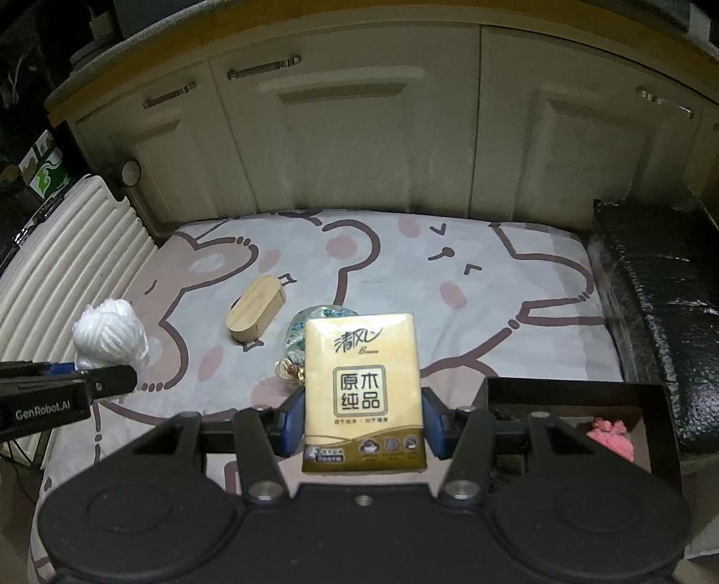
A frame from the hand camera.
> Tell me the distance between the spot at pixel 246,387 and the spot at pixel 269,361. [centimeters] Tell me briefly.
Around 4.0 centimetres.
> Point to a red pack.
This image doesn't seem to have a red pack in it.
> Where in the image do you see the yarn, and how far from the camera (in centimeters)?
110,336, 15.6 centimetres
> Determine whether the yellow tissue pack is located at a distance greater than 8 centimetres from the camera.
Yes
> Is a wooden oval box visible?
Yes
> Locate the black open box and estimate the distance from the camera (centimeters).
579,390, 24.7 centimetres
